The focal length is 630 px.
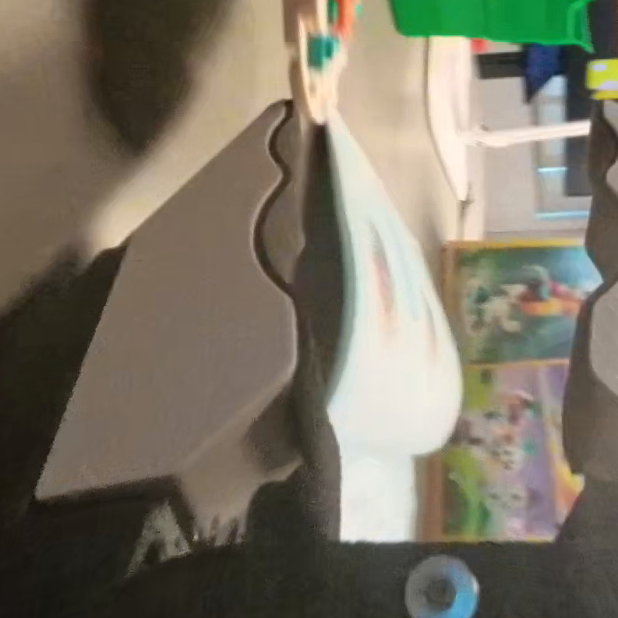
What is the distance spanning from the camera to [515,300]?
407 millimetres

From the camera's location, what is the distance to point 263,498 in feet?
0.225

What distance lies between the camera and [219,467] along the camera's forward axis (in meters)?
0.074

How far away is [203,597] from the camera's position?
0.060 m

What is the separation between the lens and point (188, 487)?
0.237 feet

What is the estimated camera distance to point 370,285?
0.200m
